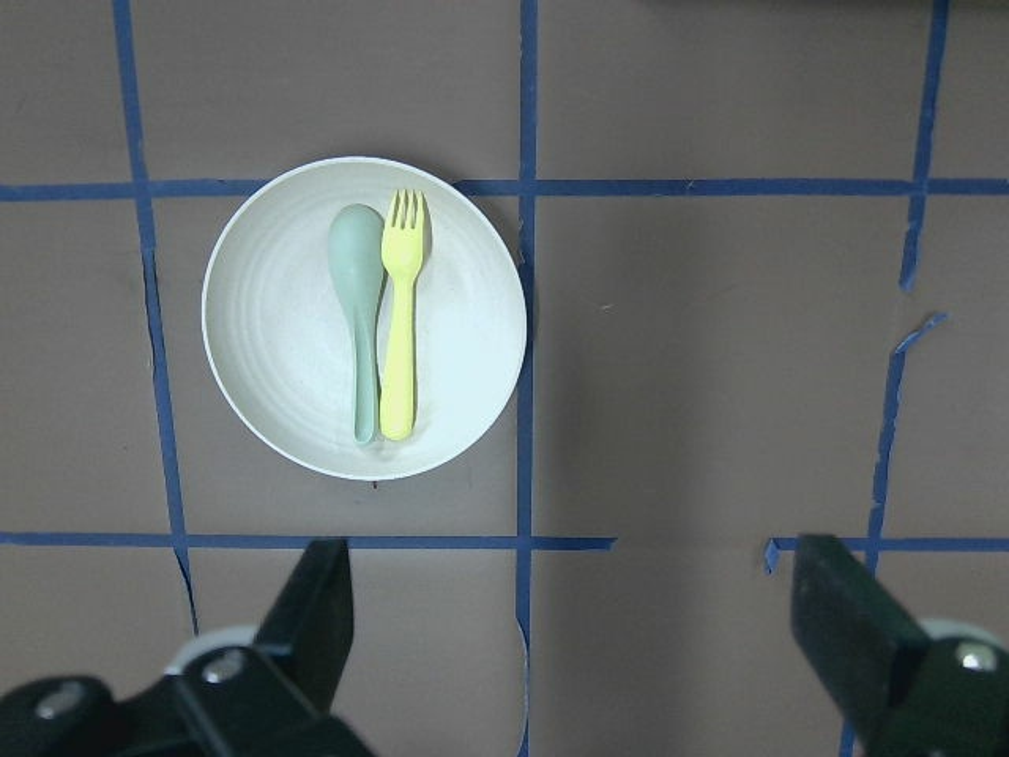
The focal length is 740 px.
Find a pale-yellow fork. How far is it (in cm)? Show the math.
Location: (398, 316)
Edge pixels: (389, 438), (410, 190)
Size in pixels = √((410 - 389)² + (438 - 190)²) = 249 px
Actual size ≈ 15.5 cm
Depth = focal length × actual size / size in pixels = 740 × 15.5 / 249 = 46.1 cm
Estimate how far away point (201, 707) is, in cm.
9.1
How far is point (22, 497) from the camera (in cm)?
50.2
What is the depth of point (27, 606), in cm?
52.2
